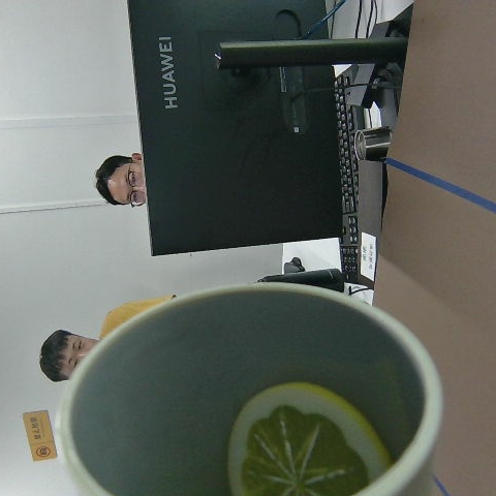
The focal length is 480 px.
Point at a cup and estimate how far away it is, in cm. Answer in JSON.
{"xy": [153, 402], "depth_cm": 14.5}
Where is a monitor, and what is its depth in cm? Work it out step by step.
Location: (240, 145)
Edge pixels: (139, 128), (334, 109)
Span in pixels = √((334 − 139)² + (128 − 109)²) = 196 px
Actual span ≈ 31.4 cm
Depth = focal length × actual span ÷ span in pixels = 480 × 31.4 ÷ 196 = 76.9 cm
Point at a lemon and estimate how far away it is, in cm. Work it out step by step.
Location: (302, 441)
Edge pixels: (230, 439), (378, 439)
Span in pixels = 378 − 230 = 148 px
Actual span ≈ 4.5 cm
Depth = focal length × actual span ÷ span in pixels = 480 × 4.5 ÷ 148 = 14.6 cm
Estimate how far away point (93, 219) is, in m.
2.518
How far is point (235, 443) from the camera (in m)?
0.152
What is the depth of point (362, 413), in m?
0.141
